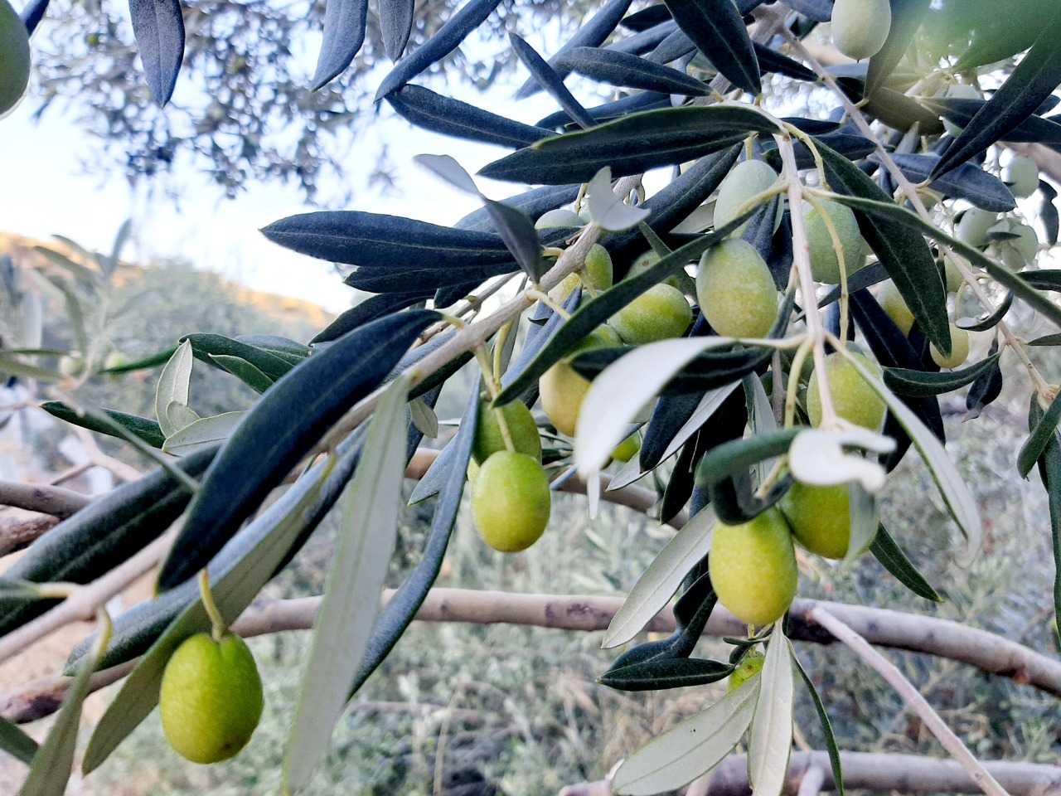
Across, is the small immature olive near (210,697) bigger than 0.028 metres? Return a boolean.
False

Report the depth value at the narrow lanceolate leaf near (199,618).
Approx. 0.152 metres.

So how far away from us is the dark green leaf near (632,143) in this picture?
Approx. 0.190 metres.

